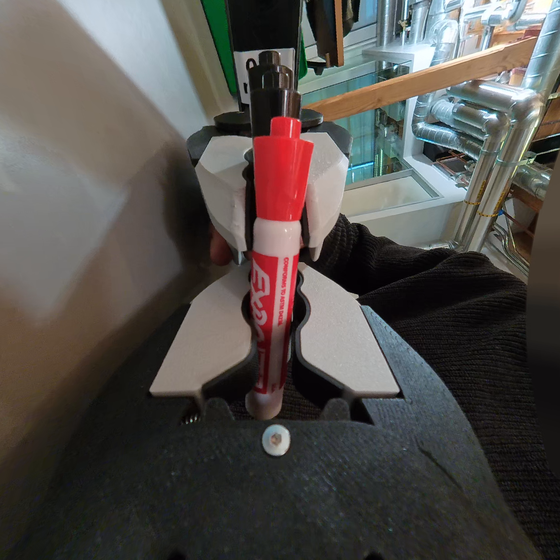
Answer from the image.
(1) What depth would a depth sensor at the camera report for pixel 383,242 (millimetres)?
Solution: 387
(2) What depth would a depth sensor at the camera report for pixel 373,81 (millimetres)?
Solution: 4470
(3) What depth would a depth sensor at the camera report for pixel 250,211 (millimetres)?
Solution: 87
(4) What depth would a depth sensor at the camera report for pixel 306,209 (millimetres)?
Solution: 83
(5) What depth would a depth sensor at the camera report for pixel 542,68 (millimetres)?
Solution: 1849
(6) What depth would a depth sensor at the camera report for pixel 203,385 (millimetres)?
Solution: 65
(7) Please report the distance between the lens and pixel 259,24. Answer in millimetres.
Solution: 140
